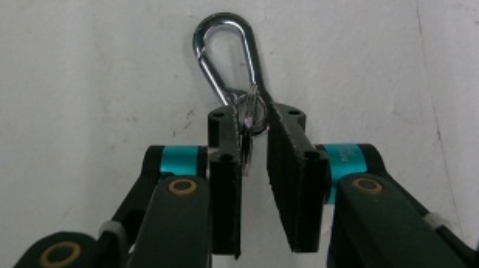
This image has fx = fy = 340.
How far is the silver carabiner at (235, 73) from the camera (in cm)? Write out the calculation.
Physical size ≈ 1.9 cm
Edge pixels: (209, 81), (260, 67)
Apparent size = √((260 - 209)² + (81 - 67)²) = 53 px
Distance from the camera = focal length × physical size / apparent size = 340 × 1.9 / 53 = 12.2 cm
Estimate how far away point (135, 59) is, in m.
0.13
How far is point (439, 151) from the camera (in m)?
0.12
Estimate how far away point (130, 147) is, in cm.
12.8
